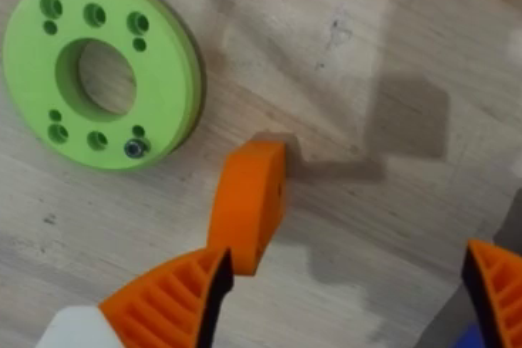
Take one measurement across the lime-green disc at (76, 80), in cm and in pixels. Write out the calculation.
Physical span ≈ 9.0 cm
Endpoints: (7, 80), (201, 80)
Apparent span = 201 - 7 = 194 px
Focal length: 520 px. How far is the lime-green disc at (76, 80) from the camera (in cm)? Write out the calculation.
Distance from the camera = focal length · physical span / apparent span = 520 · 9.0 / 194 = 24.1 cm
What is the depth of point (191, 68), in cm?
24.3
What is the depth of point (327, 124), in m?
0.266
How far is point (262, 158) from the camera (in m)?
0.224
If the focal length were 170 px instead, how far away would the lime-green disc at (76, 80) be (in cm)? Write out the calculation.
Distance from the camera = focal length · physical span / apparent span = 170 · 9.0 / 194 = 7.9 cm
